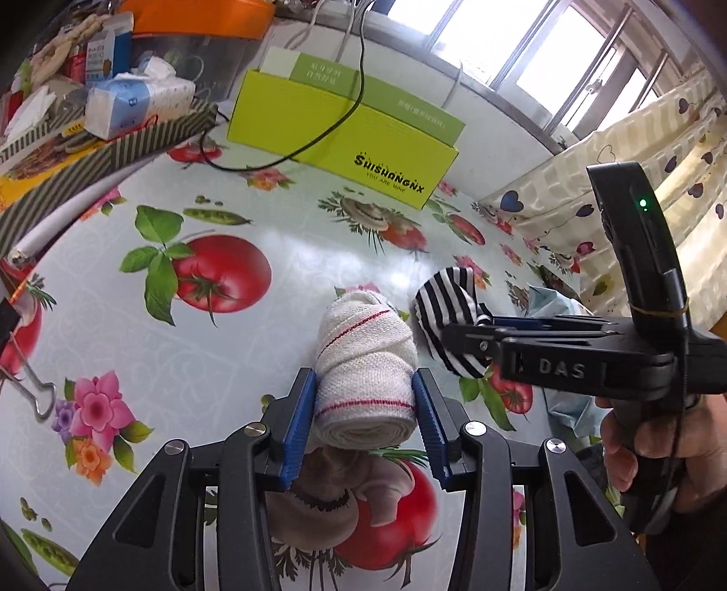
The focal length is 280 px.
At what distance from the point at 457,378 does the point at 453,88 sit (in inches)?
18.79

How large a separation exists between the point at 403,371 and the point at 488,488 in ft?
0.201

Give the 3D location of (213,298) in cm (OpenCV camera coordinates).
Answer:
(-8.6, -0.4, 14.7)

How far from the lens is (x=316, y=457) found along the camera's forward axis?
0.119 meters

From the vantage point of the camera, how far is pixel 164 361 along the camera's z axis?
112 millimetres

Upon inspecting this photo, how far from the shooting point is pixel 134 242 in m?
0.139

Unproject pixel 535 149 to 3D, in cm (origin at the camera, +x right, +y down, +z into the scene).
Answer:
(33.7, -30.3, 40.2)

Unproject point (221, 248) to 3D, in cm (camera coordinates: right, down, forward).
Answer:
(-9.6, -3.9, 17.1)

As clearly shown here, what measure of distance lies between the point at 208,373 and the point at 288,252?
0.348ft

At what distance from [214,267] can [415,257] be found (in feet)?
0.592

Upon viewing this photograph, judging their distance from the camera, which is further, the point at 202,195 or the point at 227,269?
the point at 202,195

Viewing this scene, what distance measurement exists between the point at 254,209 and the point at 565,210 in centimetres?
55.4

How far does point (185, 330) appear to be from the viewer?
0.128 m

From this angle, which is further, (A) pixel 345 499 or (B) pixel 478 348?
(B) pixel 478 348

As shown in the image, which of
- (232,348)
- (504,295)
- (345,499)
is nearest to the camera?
(345,499)

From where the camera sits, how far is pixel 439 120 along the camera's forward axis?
10.12 inches

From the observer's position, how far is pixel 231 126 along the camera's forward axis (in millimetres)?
259

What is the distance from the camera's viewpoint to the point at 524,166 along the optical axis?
43.2 cm

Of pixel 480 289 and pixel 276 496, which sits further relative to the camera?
pixel 480 289

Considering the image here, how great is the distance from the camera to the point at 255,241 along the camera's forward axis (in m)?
0.188

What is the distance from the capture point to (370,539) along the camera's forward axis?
0.100 m

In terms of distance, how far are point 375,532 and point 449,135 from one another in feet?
1.190

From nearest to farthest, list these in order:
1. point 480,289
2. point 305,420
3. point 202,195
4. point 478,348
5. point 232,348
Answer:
point 305,420 < point 232,348 < point 478,348 < point 202,195 < point 480,289
